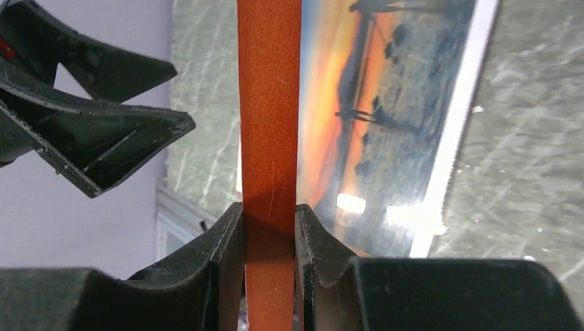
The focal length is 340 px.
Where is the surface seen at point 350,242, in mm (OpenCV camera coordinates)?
(73, 95, 422)

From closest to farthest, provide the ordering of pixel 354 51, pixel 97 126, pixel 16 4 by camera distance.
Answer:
1. pixel 97 126
2. pixel 16 4
3. pixel 354 51

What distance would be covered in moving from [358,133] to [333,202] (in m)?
0.09

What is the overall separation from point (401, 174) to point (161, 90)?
47.8 cm

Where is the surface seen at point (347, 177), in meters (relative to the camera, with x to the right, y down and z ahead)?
(0.067, 0.014, 0.411)

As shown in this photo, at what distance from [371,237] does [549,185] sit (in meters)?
0.18

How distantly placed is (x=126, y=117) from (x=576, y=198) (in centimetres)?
35.2

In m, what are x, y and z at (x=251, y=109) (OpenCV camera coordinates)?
(-0.014, -0.019, 0.119)

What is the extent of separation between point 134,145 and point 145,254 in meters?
0.58

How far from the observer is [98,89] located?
29.4cm

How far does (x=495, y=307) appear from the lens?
0.03 meters

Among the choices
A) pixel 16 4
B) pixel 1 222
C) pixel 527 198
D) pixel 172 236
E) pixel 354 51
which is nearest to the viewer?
pixel 16 4

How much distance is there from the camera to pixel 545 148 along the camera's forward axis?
11.36 inches

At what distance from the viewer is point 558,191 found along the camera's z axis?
0.942 ft

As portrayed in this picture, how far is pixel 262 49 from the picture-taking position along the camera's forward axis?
0.11 meters

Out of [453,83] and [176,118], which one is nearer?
[176,118]

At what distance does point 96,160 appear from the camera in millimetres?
221

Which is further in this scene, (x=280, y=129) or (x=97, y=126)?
(x=97, y=126)

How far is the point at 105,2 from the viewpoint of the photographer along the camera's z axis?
1.736 ft

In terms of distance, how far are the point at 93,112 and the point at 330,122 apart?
271 mm

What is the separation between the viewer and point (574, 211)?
28.3 centimetres

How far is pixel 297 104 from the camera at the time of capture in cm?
11.8
